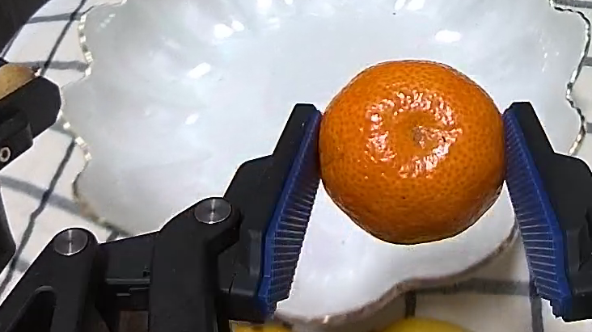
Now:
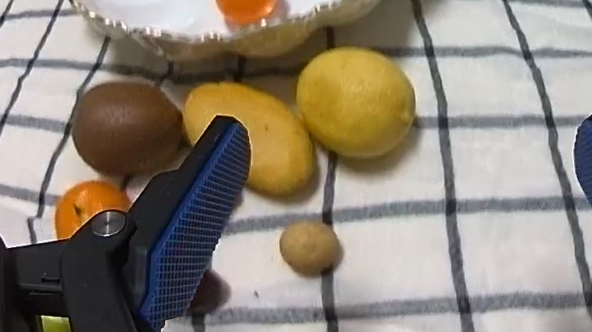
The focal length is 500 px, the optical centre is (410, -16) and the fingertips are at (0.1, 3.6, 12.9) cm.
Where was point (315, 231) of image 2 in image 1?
out of view
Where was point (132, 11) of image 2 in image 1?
[164, 173]
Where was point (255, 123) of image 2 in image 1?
out of view
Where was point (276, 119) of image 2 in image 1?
out of view
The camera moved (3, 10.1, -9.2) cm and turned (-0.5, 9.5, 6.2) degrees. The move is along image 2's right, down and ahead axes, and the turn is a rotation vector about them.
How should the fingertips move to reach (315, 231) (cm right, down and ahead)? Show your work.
Same point in image 1: out of view, so can't triangulate
Depth by eye ≈ 20.3 cm
Right of the camera ≈ -4.3 cm
Down from the camera ≈ 11.2 cm
From the fingertips = (right, down, depth) - fingertips = (-4.3, 11.2, 20.3) - (0.1, 3.6, 12.9) = (-4.4, 7.6, 7.4) cm
Between the fingers? no
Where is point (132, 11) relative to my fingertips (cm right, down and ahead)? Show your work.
Same point in image 1: (164, 173)
Lens distortion: too large to triangulate
Depth by eye ≈ 30.8 cm
Right of the camera ≈ -19.3 cm
Down from the camera ≈ 1.9 cm
From the fingertips = (right, down, depth) - fingertips = (-19.3, 1.9, 30.8) - (0.1, 3.6, 12.9) = (-19.4, -1.7, 17.9) cm
Between the fingers? no
